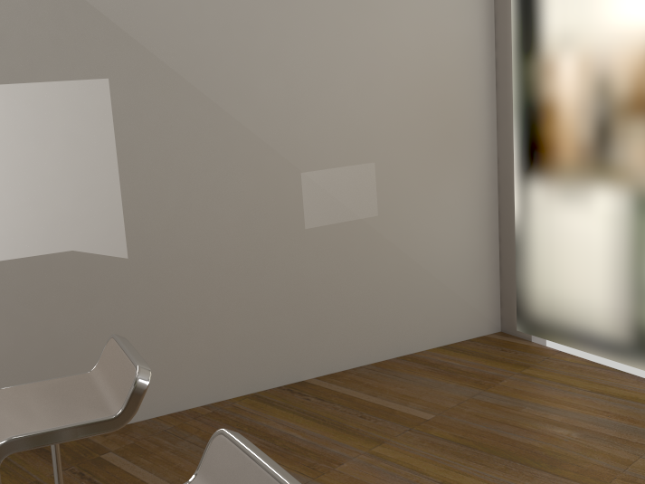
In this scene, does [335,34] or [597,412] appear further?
[335,34]

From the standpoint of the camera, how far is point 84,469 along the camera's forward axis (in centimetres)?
340

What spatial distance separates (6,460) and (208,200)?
1.50 m

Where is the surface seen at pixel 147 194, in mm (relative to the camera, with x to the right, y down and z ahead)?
(-832, -223, 3753)

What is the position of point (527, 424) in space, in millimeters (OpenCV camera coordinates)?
(915, 816, 3691)

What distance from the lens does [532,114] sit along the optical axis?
14.9 feet

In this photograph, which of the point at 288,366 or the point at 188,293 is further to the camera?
the point at 288,366

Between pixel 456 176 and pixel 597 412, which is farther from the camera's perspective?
pixel 456 176

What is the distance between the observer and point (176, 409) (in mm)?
3983

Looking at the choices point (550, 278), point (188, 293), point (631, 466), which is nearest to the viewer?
point (631, 466)

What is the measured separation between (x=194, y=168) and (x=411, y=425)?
1.58 metres

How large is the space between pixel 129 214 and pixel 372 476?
1.60 meters

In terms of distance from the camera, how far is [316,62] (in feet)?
13.5

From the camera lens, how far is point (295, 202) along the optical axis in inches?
164

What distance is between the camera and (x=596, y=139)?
4.19m

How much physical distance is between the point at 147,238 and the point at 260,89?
94cm

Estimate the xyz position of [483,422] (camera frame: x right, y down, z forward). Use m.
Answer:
(0.73, 0.82, 3.73)

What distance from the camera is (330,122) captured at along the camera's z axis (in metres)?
4.22

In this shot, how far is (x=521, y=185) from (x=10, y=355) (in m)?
2.91

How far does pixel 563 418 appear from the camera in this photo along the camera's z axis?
12.3ft

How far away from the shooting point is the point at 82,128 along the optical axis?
3551mm

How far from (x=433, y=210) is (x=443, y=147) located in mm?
361

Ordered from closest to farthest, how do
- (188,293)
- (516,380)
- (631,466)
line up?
(631,466) → (188,293) → (516,380)
